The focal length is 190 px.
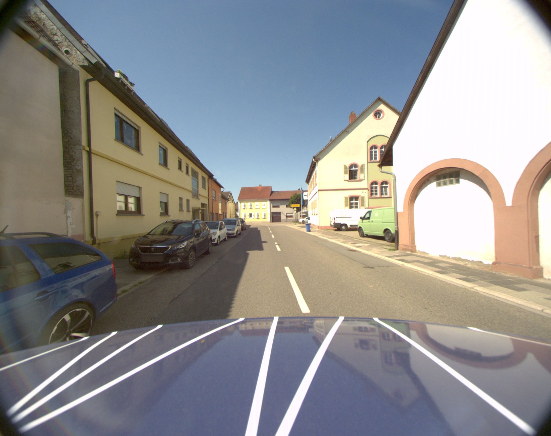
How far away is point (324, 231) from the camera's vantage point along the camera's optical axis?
20071mm

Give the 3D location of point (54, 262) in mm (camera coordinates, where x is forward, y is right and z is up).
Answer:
(2175, -2494, -477)

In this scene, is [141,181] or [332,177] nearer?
[141,181]

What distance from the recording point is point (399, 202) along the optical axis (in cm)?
811

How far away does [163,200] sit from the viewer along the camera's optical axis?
12.1 metres

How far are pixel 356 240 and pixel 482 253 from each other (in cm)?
734

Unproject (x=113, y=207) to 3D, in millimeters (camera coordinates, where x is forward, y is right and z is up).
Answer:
(7703, -6487, 496)

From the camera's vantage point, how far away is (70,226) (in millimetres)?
5996

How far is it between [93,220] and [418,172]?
11.7 metres

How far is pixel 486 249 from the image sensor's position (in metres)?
5.27

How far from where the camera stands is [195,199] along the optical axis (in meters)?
17.8

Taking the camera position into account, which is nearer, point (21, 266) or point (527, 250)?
point (21, 266)

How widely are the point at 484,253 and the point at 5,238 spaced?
1201 cm

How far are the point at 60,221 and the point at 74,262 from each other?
16.0 feet

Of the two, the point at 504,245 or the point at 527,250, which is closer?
the point at 527,250

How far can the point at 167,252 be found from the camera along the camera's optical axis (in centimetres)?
547

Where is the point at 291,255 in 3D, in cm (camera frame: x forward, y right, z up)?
(836, 65, -153)

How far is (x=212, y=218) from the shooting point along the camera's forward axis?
23041mm

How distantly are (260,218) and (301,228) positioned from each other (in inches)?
1362

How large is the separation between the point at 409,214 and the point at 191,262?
827 centimetres

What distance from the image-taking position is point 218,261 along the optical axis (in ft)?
25.8

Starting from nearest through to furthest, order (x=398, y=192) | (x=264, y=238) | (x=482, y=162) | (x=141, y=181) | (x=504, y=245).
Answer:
(x=504, y=245) < (x=482, y=162) < (x=398, y=192) < (x=141, y=181) < (x=264, y=238)

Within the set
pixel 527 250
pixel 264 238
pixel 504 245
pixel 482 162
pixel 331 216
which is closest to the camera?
pixel 527 250
